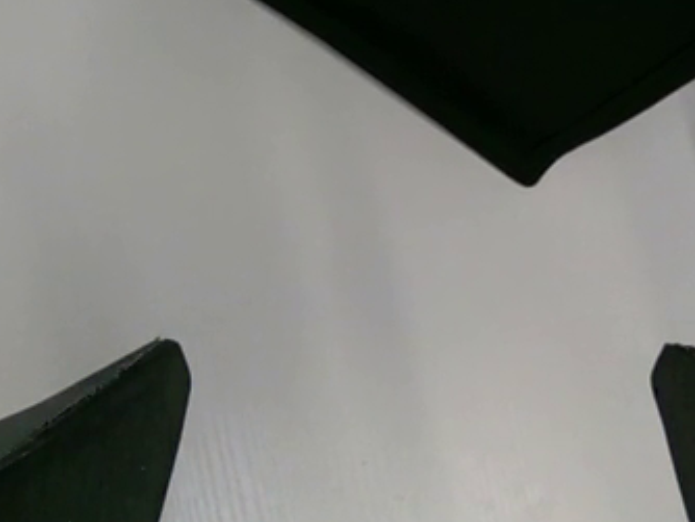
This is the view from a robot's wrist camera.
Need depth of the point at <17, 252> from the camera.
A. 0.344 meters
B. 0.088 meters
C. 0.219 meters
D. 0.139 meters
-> A
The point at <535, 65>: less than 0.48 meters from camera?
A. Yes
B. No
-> A
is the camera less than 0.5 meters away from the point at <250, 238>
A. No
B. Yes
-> B
